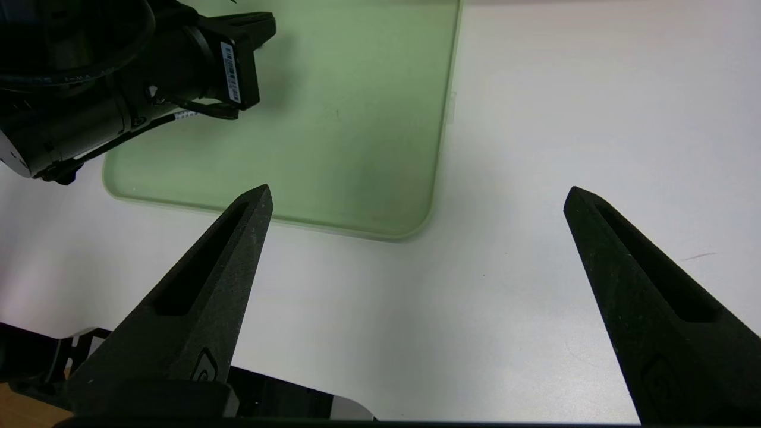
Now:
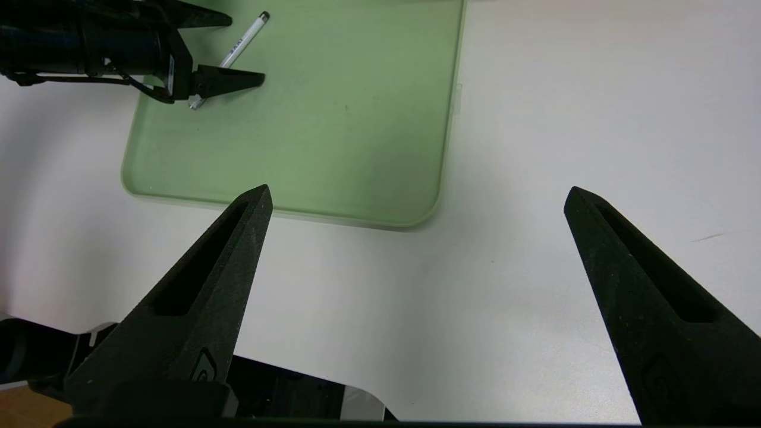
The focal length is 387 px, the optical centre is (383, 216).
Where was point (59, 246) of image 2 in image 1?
[38, 249]
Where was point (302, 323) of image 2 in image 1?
[292, 333]
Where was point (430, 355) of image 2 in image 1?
[421, 367]
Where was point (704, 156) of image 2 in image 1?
[695, 173]
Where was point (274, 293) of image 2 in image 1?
[264, 302]
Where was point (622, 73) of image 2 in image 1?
[618, 86]
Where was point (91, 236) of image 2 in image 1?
[72, 239]
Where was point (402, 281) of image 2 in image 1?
[394, 292]
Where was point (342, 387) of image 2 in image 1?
[331, 397]
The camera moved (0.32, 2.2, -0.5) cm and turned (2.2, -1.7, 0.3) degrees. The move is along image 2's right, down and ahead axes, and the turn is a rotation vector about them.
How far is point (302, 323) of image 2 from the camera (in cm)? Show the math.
Same point in image 1: (292, 333)
Lens distortion: small
Corrected for the turn = (292, 333) rotated by (-2.2, 1.7, -0.3) degrees = (304, 349)
Parallax in y = 349 - 323 = 26 px
Pixels from centre = 349 - 216 = 133 px
Depth = (focal length × move down - pixels from centre × move ahead) / parallax = (387 × 2.2 - 133 × (-0.5)) / 26 = (851.4 - (-66.5)) / 26 = 917.9 / 26 = 35.3 cm
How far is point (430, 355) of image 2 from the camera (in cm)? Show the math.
Same point in image 1: (421, 367)
Lens distortion: small
Corrected for the turn = (421, 367) rotated by (-2.2, 1.7, -0.3) degrees = (434, 385)
Parallax in y = 385 - 355 = 30 px
Pixels from centre = 385 - 216 = 169 px
Depth = (focal length × move down - pixels from centre × move ahead) / parallax = (387 × 2.2 - 169 × (-0.5)) / 30 = (851.4 - (-84.5)) / 30 = 935.9 / 30 = 31.2 cm
